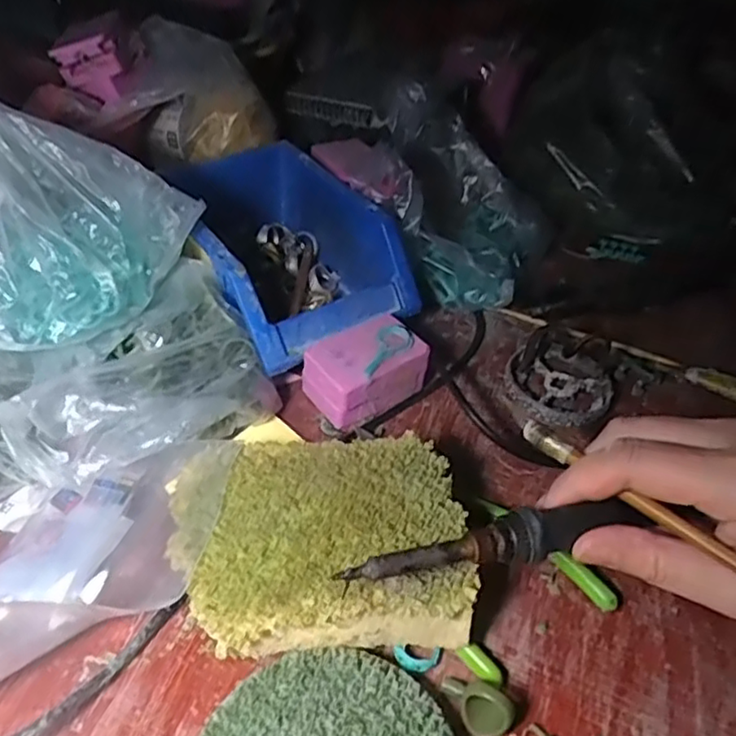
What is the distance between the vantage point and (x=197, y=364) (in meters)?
0.370

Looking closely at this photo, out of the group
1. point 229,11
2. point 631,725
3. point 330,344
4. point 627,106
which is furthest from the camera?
point 229,11

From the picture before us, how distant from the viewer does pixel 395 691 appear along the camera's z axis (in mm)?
262

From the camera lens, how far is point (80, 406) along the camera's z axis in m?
0.321

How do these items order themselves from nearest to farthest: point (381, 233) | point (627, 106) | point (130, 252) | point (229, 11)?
point (130, 252) → point (381, 233) → point (627, 106) → point (229, 11)

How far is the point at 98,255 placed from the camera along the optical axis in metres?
0.346

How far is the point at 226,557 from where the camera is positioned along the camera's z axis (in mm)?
283

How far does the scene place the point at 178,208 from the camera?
0.380 metres

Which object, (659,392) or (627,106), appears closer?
(659,392)

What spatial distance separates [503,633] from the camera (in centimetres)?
30.6

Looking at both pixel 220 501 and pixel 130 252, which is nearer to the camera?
pixel 220 501

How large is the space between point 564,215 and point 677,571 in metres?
0.380

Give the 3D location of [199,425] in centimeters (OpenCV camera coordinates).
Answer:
(-8.8, 3.0, 33.5)

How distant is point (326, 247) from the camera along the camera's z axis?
50.5cm

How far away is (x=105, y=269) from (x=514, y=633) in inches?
11.09

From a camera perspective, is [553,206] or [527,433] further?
[553,206]

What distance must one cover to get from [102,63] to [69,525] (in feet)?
1.156

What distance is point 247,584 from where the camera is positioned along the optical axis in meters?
0.273

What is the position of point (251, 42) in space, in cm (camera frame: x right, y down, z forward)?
(-11.9, -33.5, 65.7)

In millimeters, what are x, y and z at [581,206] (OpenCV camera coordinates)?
(184, -139, 548)

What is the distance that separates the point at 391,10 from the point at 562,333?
0.789 meters

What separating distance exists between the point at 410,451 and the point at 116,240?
19.5 cm

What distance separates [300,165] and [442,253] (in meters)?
0.131
